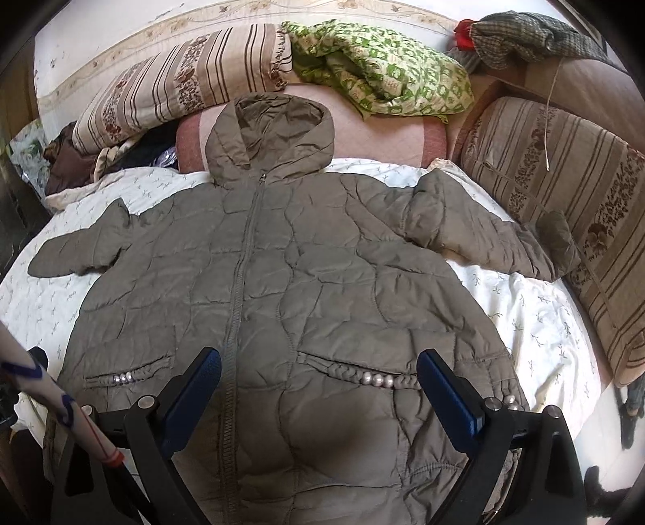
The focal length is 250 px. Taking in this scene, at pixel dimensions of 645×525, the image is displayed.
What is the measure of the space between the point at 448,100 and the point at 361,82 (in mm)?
248

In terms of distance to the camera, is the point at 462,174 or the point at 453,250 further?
the point at 462,174

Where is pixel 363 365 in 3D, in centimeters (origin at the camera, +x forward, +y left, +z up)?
(19.4, -3.4, -8.5)

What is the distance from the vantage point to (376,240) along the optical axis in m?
0.356

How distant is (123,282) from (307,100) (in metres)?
0.543

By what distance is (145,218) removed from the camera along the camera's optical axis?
1.320 ft

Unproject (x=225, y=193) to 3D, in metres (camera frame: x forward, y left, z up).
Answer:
(0.441, 0.185, 0.135)

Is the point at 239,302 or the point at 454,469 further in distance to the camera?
the point at 239,302

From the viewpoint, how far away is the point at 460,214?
0.352 meters

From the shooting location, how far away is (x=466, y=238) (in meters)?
0.326

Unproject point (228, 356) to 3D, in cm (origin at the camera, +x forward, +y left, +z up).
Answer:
(20.8, 8.7, -8.6)

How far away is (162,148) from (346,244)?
709 mm

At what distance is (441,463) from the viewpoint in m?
0.132

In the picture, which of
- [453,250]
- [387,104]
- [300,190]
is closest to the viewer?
[453,250]

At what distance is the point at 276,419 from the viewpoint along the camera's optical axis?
6.51 inches

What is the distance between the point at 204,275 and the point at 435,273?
275 mm

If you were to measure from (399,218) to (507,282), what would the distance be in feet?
0.686

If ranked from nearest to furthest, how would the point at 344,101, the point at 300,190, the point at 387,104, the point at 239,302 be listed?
1. the point at 239,302
2. the point at 300,190
3. the point at 387,104
4. the point at 344,101

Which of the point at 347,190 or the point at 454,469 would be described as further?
the point at 347,190

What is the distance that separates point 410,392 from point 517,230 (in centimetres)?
44.1

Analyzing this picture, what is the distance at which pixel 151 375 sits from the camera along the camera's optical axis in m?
0.180

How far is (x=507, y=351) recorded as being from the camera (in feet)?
0.578

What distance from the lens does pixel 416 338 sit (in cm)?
20.9
